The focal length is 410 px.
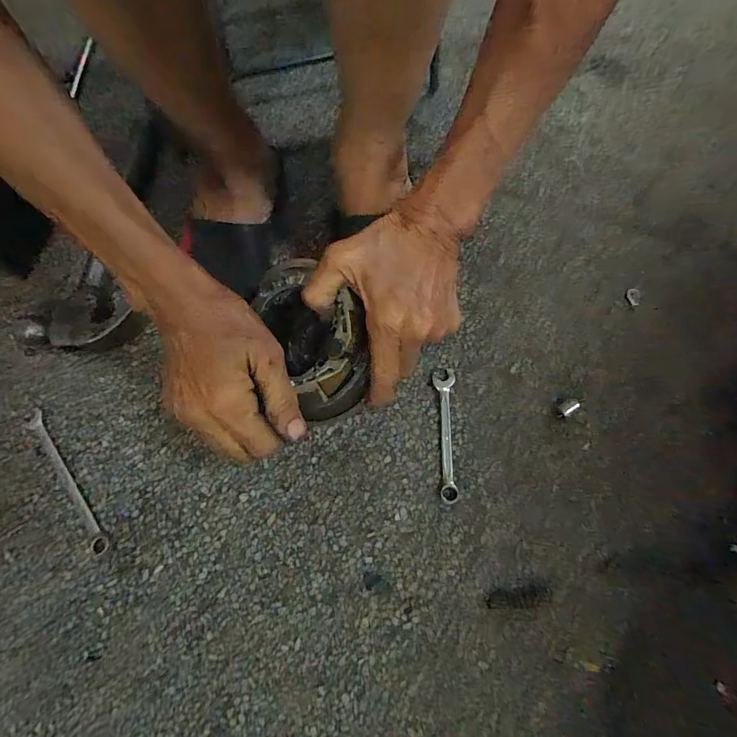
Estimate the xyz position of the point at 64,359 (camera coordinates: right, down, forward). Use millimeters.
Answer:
(-297, -9, 401)

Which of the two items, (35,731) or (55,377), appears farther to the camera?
(55,377)

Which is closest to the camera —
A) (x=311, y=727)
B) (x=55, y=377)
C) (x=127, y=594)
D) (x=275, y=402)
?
(x=275, y=402)

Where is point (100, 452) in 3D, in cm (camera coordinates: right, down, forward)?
(-24.4, 7.6, 37.3)

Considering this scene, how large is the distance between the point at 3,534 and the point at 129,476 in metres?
0.11

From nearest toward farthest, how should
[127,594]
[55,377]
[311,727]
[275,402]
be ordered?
[275,402], [311,727], [127,594], [55,377]

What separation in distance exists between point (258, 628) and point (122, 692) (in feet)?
0.36

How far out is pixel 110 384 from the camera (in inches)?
15.43

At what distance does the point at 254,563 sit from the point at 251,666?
0.233ft

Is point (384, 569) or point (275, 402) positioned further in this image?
point (384, 569)

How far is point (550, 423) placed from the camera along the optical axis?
0.36 metres

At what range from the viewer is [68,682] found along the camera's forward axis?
31.4 cm

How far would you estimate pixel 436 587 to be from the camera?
32.5cm

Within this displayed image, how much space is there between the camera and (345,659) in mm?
311

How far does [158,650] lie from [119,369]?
24.4cm

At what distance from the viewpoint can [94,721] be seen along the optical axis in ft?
1.00

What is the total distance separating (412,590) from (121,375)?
327 mm

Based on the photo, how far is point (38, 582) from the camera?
33.8cm

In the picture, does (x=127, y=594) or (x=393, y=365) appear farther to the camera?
(x=127, y=594)

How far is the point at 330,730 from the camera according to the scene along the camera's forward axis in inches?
11.72

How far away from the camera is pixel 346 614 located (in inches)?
12.63

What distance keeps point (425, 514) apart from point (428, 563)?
0.04 meters

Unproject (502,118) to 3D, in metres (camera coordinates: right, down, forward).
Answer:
(0.079, -0.148, 0.243)
